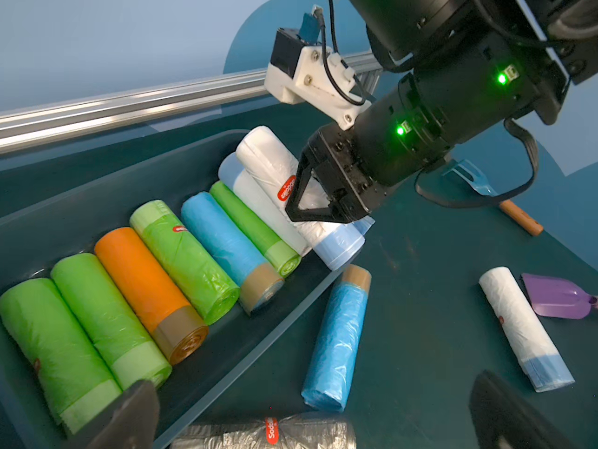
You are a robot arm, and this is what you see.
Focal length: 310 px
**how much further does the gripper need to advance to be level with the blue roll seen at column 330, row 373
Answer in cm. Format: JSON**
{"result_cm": 13.7}

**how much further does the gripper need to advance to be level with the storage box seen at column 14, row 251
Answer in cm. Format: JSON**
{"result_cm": 18.5}

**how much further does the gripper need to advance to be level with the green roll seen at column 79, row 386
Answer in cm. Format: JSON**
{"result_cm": 9.5}

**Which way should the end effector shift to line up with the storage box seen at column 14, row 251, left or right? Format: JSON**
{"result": "left"}

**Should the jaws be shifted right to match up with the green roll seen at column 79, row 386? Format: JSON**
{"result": false}

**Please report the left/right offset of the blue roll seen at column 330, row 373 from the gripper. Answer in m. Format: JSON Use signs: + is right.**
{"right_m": 0.020}

